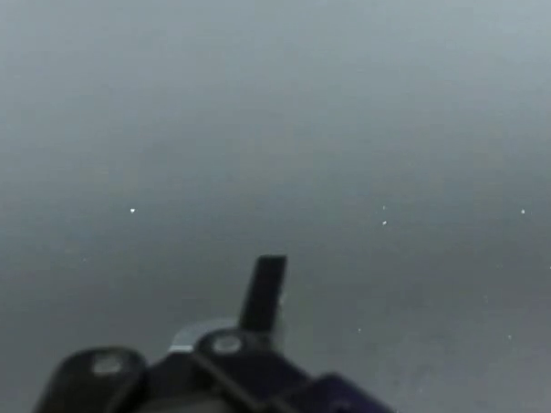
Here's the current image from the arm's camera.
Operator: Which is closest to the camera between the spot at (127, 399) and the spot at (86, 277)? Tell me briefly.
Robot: The spot at (127, 399).
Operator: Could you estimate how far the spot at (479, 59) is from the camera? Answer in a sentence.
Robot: It's about 52.4 centimetres away.
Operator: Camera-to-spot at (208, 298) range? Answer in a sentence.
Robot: I'd estimate 55.5 centimetres.
